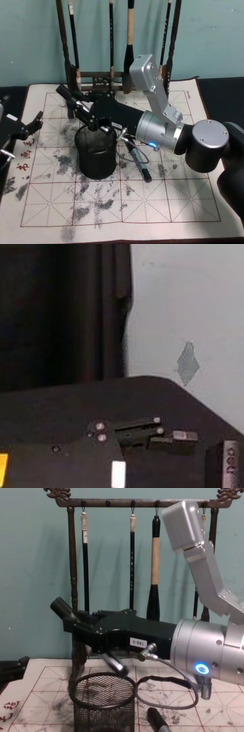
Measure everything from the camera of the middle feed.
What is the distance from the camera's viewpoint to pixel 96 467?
0.30 meters

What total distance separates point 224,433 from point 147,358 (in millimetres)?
319

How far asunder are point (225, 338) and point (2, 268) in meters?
0.44

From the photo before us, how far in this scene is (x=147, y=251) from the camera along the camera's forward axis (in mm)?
851

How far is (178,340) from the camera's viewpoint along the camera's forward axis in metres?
0.78

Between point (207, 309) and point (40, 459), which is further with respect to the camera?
point (207, 309)

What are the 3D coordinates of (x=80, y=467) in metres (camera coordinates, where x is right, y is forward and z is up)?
(-0.025, 0.300, -0.063)

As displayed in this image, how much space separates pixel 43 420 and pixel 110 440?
379mm

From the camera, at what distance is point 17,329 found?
3.047 ft

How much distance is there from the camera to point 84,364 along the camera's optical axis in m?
0.93

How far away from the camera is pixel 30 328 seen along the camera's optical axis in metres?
0.94

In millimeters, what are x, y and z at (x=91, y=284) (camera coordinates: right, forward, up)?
(-53, 888, 150)

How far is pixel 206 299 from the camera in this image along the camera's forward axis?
0.69 metres

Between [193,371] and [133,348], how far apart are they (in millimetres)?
245

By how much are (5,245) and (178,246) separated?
31.8cm

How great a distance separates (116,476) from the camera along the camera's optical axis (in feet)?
0.96

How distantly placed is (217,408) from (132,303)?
13.65 inches

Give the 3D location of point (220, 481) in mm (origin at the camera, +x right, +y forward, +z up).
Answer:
(35, 163, -41)

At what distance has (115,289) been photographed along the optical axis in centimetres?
91.3
